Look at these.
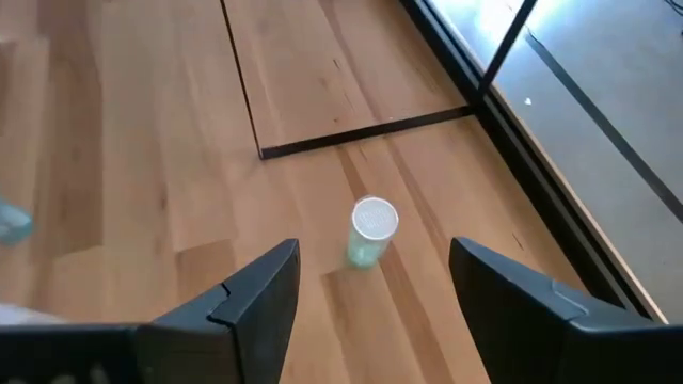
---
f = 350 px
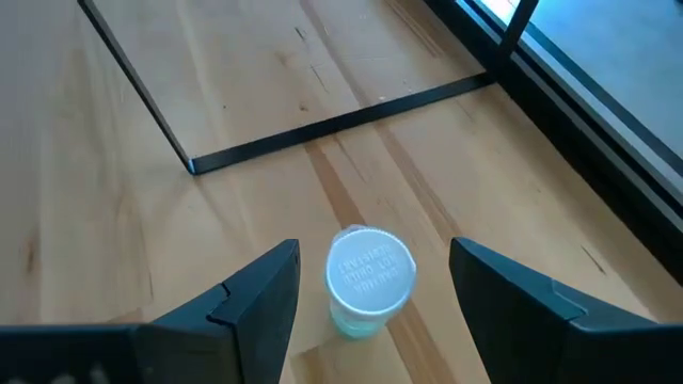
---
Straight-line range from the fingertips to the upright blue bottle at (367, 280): 1.5 centimetres.
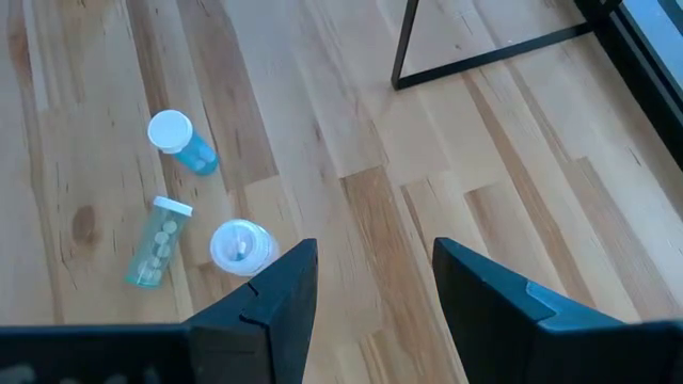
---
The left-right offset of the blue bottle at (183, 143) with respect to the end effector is 11.7 centimetres left.
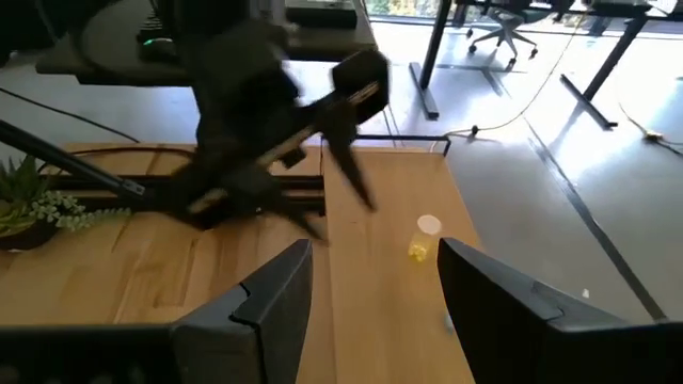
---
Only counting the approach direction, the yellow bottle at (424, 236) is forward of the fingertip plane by 29.7 centimetres.
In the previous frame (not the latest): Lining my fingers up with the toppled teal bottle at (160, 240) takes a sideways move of 14.8 centimetres left.
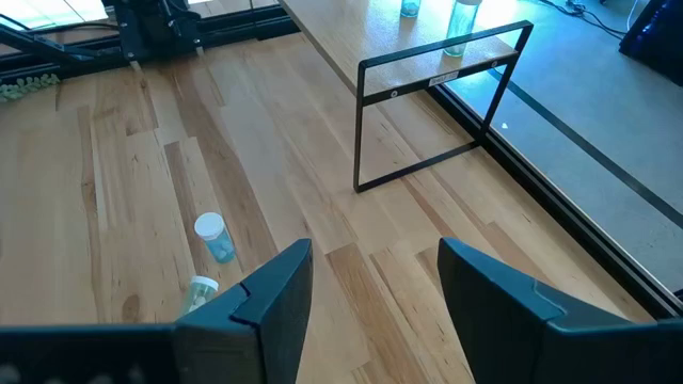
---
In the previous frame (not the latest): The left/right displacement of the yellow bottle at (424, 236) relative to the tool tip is 8.5 centimetres right.
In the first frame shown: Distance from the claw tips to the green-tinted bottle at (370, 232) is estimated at 8.0 centimetres.
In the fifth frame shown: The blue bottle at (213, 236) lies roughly 26.1 centimetres from the fingertips.
